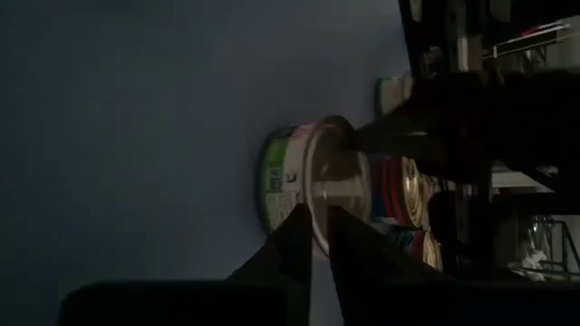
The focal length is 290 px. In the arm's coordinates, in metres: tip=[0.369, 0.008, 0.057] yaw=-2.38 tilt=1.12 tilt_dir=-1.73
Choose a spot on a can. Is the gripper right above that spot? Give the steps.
Can: at (313, 171)
Where the gripper would land: (205, 221)
Gap right in the image ≈ 0.042 m
Gap up in the image ≈ 0.028 m
Image right, in the arm's axes = (cos(yaw), sin(yaw)) = (cos(-2.38), sin(-2.38)) = (-0.724, -0.690)
Image up, in the arm's axes = (-sin(yaw), cos(yaw)) = (0.690, -0.724)
Move = gap right × image right + gap up × image up = 0.042 × (-0.724, -0.690) + 0.028 × (0.690, -0.724) = (-0.011, -0.049) m
Goal = tip + move = (0.369, 0.008) + (-0.011, -0.049) = (0.358, -0.041) m
Distance to move = √((-0.011)² + (-0.049)²) = 0.050 m
Lined up (within 0.02 m)? 0.050 ≥ 0.02, so no
